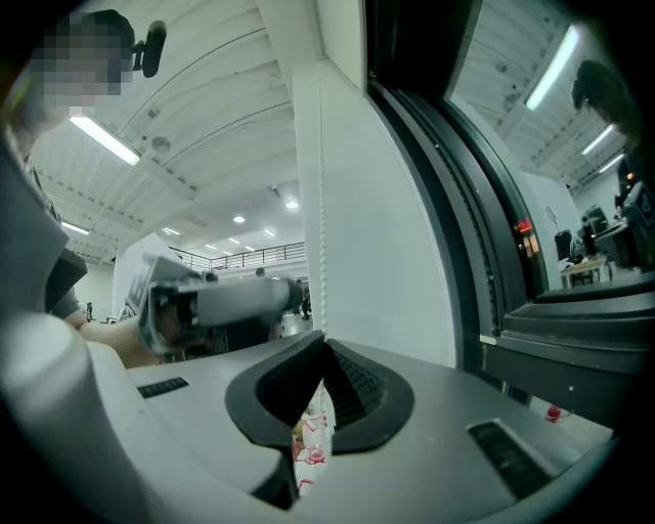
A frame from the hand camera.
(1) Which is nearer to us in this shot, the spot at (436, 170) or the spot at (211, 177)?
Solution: spot at (436, 170)
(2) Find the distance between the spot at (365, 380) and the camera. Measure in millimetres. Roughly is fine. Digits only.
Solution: 63
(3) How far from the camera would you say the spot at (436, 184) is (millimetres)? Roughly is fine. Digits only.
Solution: 240
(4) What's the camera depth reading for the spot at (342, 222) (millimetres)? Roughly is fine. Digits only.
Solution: 281
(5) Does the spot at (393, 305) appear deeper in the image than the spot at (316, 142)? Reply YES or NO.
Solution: NO
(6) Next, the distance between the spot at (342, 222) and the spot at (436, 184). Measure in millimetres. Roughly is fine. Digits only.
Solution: 201
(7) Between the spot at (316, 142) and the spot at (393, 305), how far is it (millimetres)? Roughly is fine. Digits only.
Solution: 406
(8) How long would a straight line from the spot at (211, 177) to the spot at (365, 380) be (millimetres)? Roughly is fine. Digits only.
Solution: 2463
